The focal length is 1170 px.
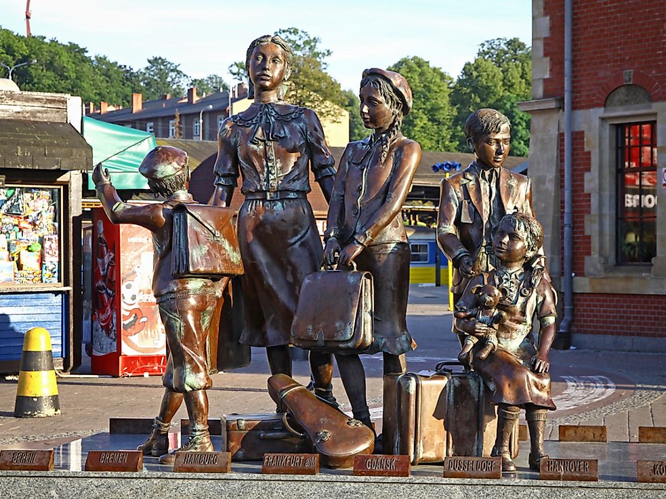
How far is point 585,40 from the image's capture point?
18.7 meters

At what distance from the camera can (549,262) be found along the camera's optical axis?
1906 centimetres

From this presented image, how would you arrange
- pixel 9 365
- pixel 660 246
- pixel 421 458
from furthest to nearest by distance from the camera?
pixel 660 246
pixel 9 365
pixel 421 458

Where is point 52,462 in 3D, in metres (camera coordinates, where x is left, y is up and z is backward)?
(1.56, -1.18, -6.51)

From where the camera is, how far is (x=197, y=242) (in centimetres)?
684

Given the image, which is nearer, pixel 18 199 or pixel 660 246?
pixel 18 199

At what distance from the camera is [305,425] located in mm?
6702

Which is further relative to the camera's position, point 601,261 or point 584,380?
point 601,261

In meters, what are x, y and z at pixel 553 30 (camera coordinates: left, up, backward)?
(-3.65, 3.61, -19.20)

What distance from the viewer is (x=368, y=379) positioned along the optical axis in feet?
45.9

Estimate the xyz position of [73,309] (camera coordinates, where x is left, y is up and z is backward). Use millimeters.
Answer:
(3231, -751, -14569)

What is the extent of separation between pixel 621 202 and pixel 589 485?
1295 cm

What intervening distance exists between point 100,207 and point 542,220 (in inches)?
283

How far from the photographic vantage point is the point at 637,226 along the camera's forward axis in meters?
18.2

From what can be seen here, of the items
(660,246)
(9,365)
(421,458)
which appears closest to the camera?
(421,458)

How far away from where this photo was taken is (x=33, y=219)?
47.2 feet

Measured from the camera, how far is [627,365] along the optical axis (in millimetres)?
15993

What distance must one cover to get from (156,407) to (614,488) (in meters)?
6.58

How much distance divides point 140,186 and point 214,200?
10.4 metres

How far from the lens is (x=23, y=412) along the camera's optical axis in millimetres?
11292

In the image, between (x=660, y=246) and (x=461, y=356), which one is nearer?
(x=461, y=356)

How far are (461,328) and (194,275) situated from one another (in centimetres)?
160

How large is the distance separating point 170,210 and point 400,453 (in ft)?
6.47
